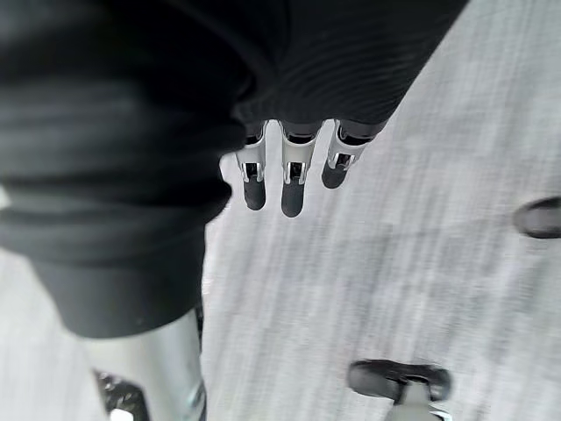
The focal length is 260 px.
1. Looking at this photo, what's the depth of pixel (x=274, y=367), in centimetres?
62.9 cm
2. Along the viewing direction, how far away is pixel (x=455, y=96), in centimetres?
51.7 cm
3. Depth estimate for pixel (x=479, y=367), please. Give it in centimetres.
47.1 cm
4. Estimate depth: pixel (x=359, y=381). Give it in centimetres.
54.5 cm
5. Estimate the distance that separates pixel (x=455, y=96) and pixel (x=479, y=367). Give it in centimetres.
51.0 cm
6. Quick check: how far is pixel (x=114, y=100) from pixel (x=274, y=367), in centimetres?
69.1 cm
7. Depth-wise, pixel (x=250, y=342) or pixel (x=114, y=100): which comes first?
Pixel (x=114, y=100)
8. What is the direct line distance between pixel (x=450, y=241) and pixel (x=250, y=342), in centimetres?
50.2 cm
